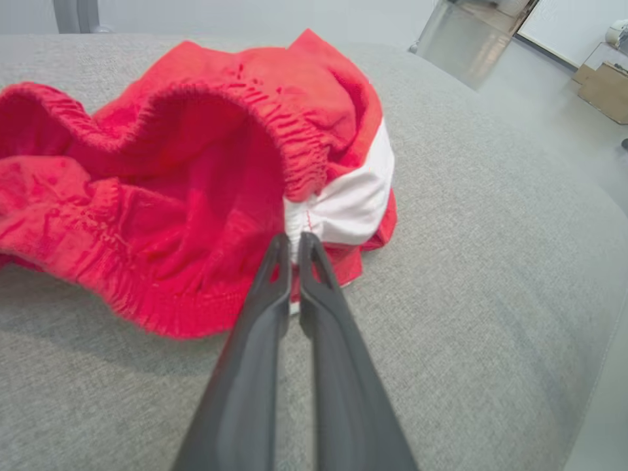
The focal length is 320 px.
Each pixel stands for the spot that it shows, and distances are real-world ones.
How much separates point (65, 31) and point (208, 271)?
2.013ft

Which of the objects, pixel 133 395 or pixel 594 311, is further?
pixel 594 311

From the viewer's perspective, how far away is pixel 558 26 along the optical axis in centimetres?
319.1

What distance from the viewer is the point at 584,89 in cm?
284.6

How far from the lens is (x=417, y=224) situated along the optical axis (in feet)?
0.755

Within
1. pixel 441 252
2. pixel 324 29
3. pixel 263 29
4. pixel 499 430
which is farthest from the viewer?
pixel 324 29

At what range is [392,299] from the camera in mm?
183

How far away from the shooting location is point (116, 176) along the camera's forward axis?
117 millimetres

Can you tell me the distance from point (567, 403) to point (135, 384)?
0.790ft

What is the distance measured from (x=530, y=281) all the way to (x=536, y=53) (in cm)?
425.9

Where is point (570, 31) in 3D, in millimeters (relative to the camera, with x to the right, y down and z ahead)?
(2467, -1964, 3110)

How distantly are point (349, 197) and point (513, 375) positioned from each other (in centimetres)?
15.9

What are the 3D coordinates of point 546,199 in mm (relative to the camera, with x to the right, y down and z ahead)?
(237, -37, 342)

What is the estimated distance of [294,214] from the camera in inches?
4.07

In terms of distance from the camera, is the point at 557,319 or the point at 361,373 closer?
the point at 361,373

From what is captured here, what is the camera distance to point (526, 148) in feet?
1.365

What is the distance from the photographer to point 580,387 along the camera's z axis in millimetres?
215

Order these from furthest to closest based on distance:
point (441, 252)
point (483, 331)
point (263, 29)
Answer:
point (263, 29)
point (441, 252)
point (483, 331)

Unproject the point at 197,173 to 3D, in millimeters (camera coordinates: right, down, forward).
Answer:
(-45, -24, 120)

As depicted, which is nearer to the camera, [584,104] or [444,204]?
[444,204]

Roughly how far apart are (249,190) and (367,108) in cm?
5.8

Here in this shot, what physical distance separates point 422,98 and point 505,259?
234 millimetres

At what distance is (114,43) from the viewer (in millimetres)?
257
